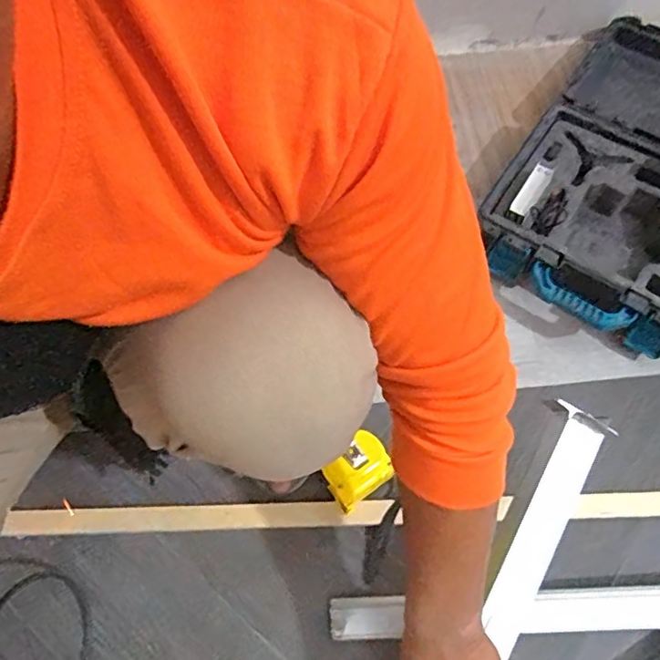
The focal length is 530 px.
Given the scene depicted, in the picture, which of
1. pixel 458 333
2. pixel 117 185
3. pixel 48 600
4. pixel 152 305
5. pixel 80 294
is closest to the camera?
pixel 117 185

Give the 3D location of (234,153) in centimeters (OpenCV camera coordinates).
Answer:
(-3.9, -7.3, 22.1)

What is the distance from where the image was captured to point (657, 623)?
538 mm

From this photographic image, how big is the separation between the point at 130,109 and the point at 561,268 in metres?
0.591

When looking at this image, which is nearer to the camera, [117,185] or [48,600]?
[117,185]

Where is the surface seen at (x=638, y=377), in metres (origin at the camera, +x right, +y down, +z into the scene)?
(0.397, 0.062, 0.688)

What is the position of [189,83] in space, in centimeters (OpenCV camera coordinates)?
(-5.2, -9.1, 19.7)

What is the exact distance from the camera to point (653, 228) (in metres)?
0.715

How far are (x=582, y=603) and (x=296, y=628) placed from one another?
0.298 meters

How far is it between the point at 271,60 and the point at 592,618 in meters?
0.589

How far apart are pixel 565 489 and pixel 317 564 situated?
28.2 centimetres

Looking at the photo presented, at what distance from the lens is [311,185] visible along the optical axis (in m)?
0.241

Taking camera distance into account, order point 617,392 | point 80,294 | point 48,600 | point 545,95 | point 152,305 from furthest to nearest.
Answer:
point 545,95 > point 617,392 > point 48,600 > point 152,305 > point 80,294

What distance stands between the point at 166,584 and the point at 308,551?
0.163 m

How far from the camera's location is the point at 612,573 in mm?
580

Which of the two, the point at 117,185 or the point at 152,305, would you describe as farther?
the point at 152,305

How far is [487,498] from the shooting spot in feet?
1.249

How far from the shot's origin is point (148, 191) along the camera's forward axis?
22.5 centimetres

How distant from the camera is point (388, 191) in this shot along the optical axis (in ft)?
0.871

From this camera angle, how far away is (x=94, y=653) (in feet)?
1.877

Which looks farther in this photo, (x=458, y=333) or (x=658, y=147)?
(x=658, y=147)

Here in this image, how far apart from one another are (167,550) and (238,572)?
0.281 feet

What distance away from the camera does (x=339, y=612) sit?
1.866ft
